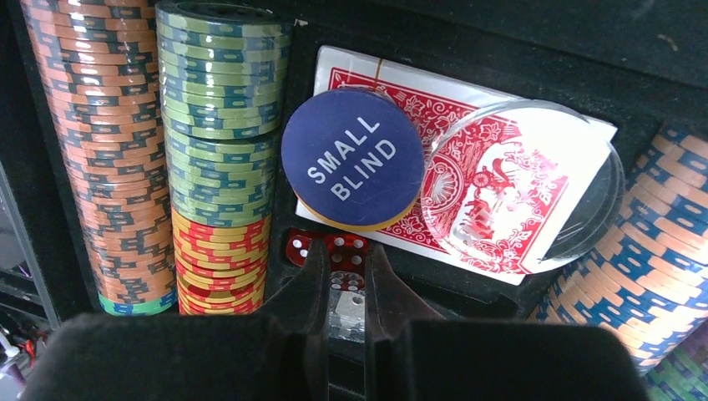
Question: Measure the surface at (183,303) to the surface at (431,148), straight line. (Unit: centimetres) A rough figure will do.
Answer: 13 centimetres

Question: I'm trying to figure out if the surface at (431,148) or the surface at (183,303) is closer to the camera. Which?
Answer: the surface at (431,148)

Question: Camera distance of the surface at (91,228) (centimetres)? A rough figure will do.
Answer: 15 centimetres

